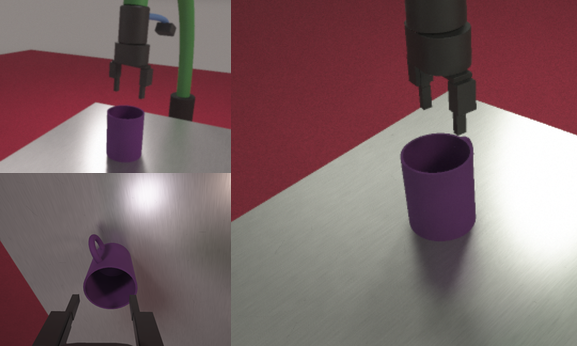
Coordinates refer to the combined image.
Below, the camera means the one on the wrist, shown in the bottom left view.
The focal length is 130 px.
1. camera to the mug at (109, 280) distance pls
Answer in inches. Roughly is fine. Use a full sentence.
The mug at (109, 280) has a depth from the camera of 11 inches.
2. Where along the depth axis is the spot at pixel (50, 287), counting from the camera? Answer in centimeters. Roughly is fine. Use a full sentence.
Relative to the camera, the spot at pixel (50, 287) sits at a depth of 32 centimeters.
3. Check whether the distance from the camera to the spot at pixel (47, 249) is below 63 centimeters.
yes
